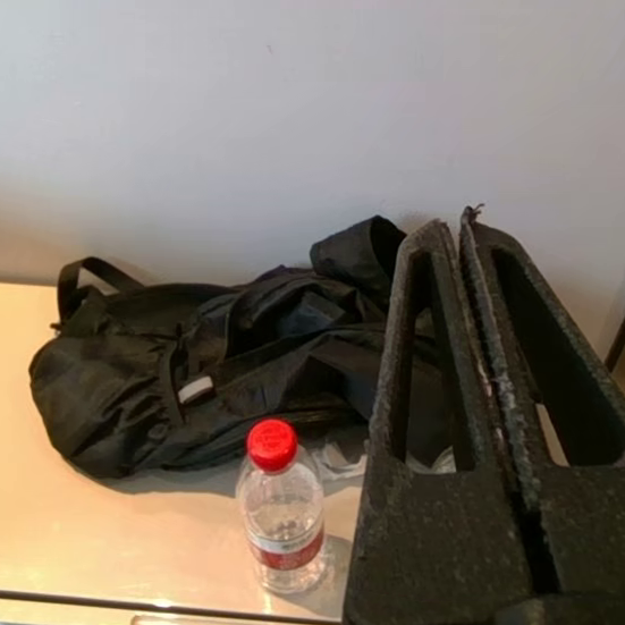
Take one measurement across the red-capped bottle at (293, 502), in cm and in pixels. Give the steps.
True size ≈ 5.7 cm
Edge pixels: (243, 515), (322, 495)
Size in the image = sqrt((322 - 243)^2 + (515 - 495)^2) = 81 px
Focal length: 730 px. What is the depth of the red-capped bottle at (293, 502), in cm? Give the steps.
Depth = focal length * true size / size in the image = 730 * 5.7 / 81 = 51.4 cm
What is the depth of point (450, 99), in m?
0.629
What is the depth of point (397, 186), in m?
0.707
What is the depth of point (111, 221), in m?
0.776
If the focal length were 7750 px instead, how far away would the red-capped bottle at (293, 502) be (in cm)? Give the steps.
Depth = focal length * true size / size in the image = 7750 * 5.7 / 81 = 545.4 cm
